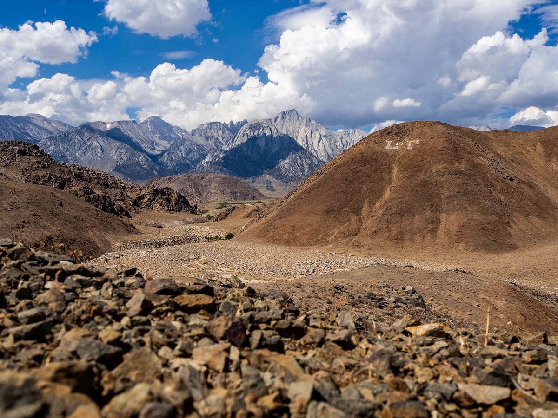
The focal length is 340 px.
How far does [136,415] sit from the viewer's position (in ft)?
12.3

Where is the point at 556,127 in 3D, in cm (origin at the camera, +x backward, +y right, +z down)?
(-6306, 5217, -1526)

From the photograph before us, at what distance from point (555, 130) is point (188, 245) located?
68.7 m

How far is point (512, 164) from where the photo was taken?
51750 millimetres

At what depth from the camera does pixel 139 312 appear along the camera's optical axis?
6762mm

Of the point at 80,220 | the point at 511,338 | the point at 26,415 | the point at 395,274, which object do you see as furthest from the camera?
the point at 80,220

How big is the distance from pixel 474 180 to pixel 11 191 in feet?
191

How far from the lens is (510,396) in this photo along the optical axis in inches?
220

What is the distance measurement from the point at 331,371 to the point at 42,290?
21.1 feet

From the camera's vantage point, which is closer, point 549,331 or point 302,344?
point 302,344

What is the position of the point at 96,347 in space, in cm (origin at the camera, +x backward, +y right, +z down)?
(-506, -275, 209)

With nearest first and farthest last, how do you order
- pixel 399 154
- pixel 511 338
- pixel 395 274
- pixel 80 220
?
pixel 511 338, pixel 395 274, pixel 80 220, pixel 399 154

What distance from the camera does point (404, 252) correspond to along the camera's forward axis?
3550cm

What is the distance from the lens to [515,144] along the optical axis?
59.4 metres

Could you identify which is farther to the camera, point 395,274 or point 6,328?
point 395,274

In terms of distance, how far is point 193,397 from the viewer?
4422 mm

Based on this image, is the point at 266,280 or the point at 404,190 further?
the point at 404,190

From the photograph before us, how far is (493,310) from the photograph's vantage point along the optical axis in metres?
17.0

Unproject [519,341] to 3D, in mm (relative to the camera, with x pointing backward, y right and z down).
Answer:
(-10633, 7617, 4210)

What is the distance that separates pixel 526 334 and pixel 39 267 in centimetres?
1917

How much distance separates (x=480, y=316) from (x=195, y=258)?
21.9 meters

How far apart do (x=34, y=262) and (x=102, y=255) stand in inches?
1144

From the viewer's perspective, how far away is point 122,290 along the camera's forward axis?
795 centimetres
